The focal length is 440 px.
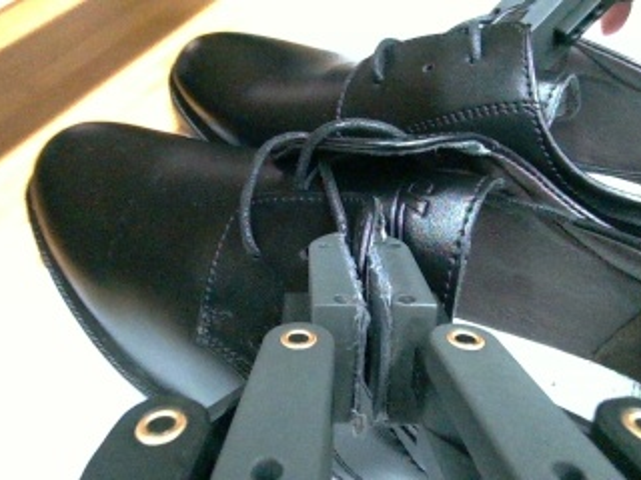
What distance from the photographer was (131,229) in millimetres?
159

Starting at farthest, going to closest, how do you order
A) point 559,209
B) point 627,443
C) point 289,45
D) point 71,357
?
1. point 289,45
2. point 71,357
3. point 559,209
4. point 627,443

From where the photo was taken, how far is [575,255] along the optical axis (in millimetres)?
105

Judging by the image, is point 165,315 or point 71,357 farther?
point 71,357

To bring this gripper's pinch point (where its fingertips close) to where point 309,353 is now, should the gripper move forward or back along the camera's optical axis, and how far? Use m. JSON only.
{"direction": "back", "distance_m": 0.047}

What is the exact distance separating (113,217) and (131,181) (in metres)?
0.016

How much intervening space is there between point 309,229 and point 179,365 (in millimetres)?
61

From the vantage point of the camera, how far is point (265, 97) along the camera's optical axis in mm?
198

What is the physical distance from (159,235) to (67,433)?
0.097 meters

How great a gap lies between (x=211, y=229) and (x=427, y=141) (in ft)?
0.229

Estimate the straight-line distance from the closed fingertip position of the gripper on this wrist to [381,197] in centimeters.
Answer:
2.0

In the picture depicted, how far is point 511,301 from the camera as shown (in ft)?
0.380

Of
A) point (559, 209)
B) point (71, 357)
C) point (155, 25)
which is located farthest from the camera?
point (155, 25)

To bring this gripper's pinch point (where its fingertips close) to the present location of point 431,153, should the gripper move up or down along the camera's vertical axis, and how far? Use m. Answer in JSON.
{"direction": "up", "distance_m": 0.031}

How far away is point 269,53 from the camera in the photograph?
0.217m

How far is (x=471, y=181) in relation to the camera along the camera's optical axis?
0.108 m

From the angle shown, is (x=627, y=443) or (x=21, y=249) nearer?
(x=627, y=443)

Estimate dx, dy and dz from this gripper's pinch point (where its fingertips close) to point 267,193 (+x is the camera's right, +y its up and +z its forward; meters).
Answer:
(-0.025, 0.022, 0.020)

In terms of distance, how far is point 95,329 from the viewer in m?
0.166

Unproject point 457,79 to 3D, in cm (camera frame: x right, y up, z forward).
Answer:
(4.2, 5.0, 13.4)

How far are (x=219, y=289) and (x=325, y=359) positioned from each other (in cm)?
6.6

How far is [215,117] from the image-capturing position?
213mm

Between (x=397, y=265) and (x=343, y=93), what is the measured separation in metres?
0.100

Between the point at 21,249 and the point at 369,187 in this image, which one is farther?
the point at 21,249

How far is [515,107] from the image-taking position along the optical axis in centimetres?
12.7

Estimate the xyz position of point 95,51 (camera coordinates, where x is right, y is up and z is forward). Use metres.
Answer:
(-0.159, 0.134, 0.304)

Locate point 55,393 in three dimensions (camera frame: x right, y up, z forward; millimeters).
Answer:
(-113, -65, 182)
